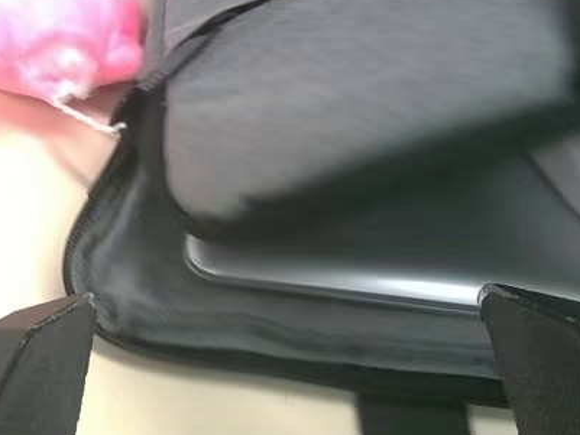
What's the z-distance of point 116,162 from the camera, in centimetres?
20.2 cm

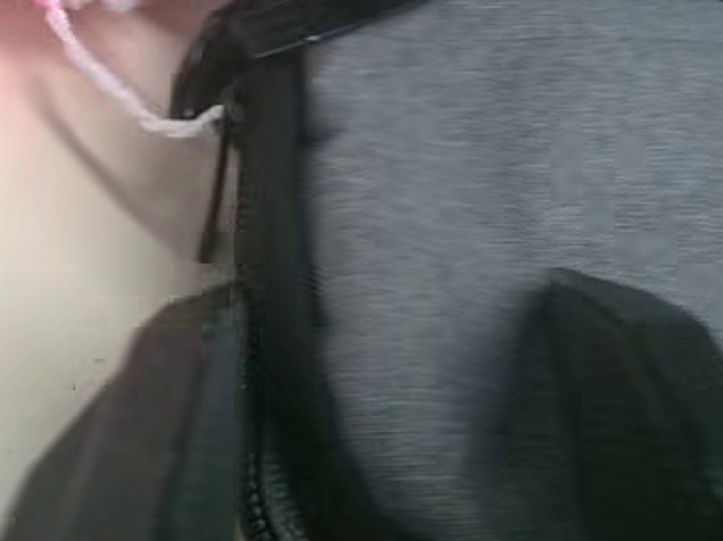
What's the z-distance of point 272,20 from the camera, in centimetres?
10.6 cm

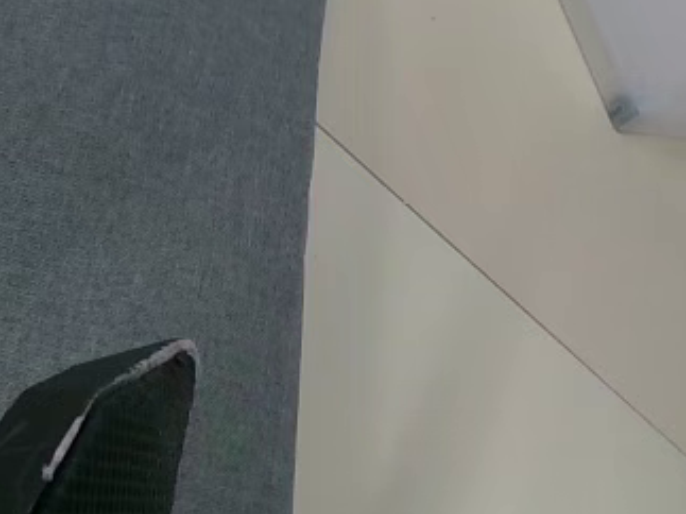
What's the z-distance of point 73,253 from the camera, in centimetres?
18.3 cm

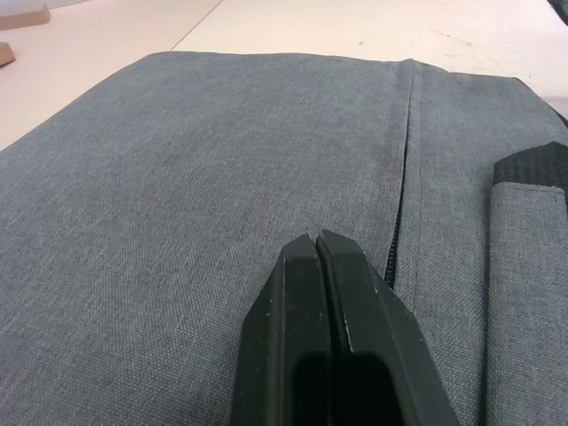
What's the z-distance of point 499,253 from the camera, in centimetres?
9.3 cm

